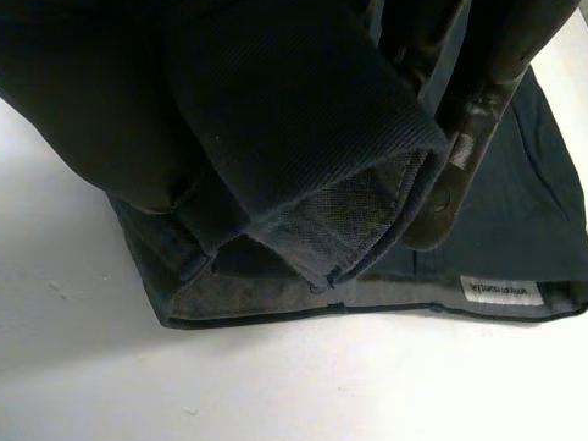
1. Estimate depth: point (315, 301). [millimetres] Use a full sentence.
The range from the camera to point (315, 301) is 216 mm.
2. What distance separates point (190, 317) from the camera (millimetres)? Use a full sentence.
The depth of point (190, 317) is 177 mm.
3. Which sits closer to the camera, point (301, 295) or point (127, 403), in this frame? Use a full sentence.
Comparing point (301, 295) with point (127, 403), the nearer to the camera is point (127, 403).
